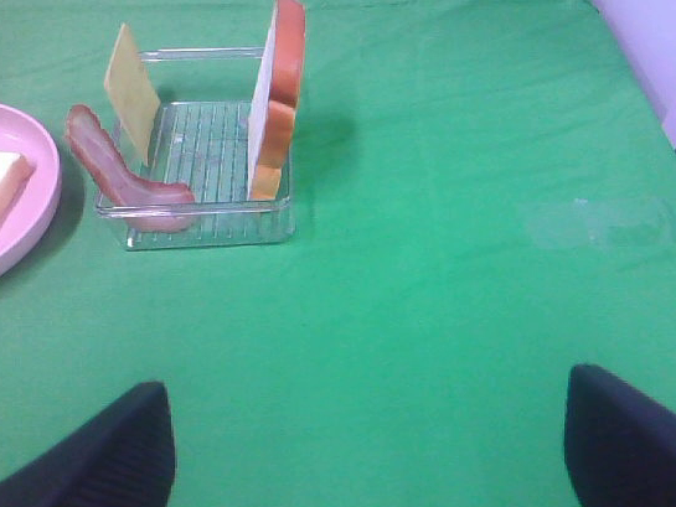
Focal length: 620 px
(1) What is the forward (approach-axis) distance from the jaw tips to the bread slice at 275,98 in millimetres?
Solution: 311 millimetres.
(2) How far must the arm move sideways so the gripper is aligned with the bread slice at 275,98 in millimetres?
Solution: 48 millimetres left.
(3) Need the vertical delta between the gripper's pointing axis and the bread slice at 275,98 in tool coordinates. Measure in millimetres.
Solution: 24 millimetres up.
